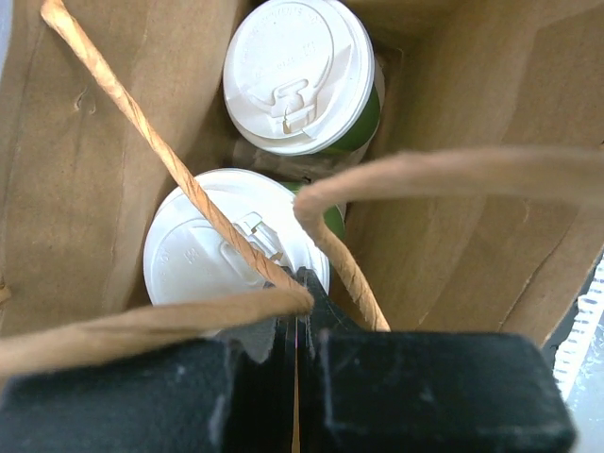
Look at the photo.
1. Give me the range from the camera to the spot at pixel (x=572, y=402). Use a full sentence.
The estimated depth of the spot at pixel (x=572, y=402) from the camera is 37.6 centimeters.
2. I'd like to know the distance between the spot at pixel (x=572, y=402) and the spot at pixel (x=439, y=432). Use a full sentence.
The distance separating the spot at pixel (x=572, y=402) and the spot at pixel (x=439, y=432) is roughly 46.6 centimeters.
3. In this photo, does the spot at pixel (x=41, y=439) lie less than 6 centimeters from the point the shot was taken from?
yep
